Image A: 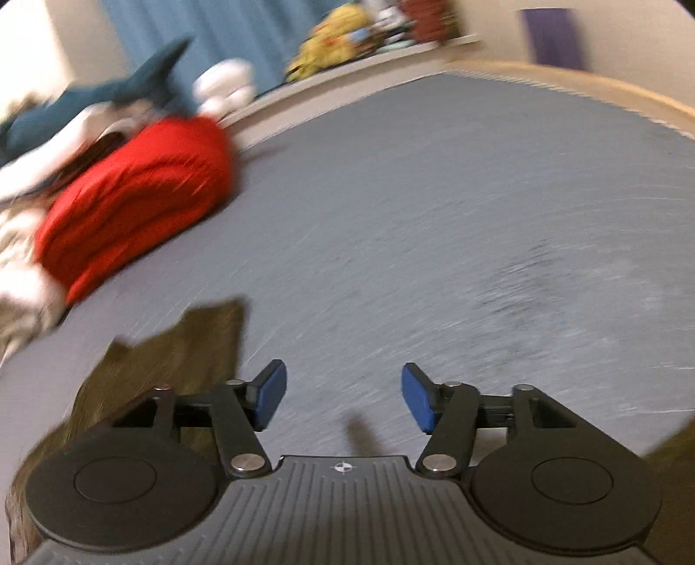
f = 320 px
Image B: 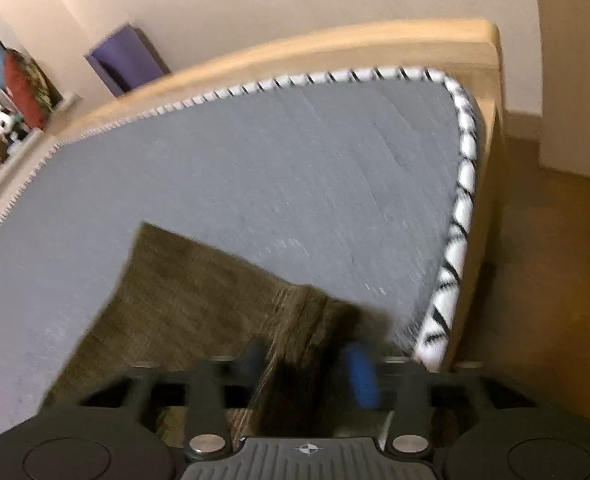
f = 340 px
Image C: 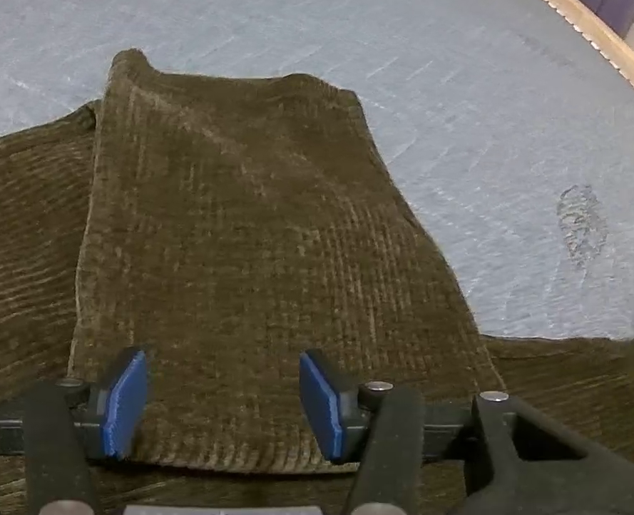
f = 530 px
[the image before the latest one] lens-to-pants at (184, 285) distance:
25 centimeters.
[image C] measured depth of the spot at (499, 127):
60 centimeters.
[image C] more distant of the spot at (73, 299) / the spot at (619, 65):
The spot at (619, 65).
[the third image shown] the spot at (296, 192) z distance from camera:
36 centimeters.
